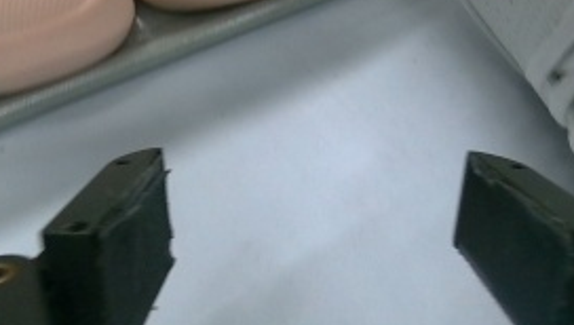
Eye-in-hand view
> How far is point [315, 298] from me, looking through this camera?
The depth is 146 millimeters.
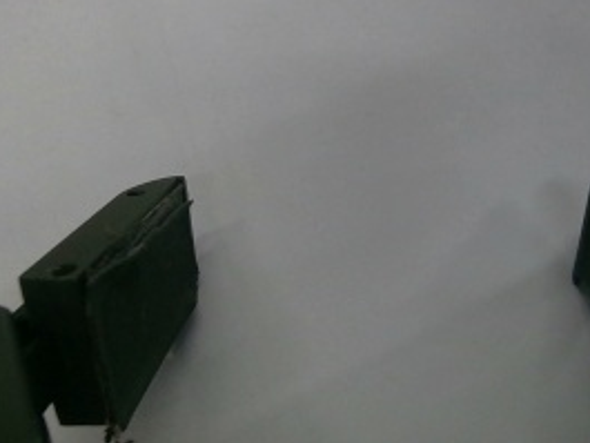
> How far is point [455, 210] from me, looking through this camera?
The depth is 108 millimeters.
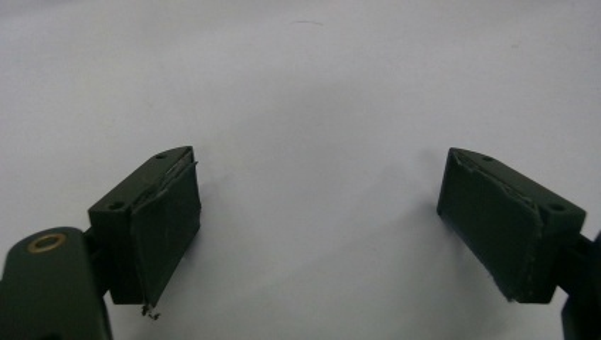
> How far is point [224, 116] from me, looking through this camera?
The depth is 122 millimeters.
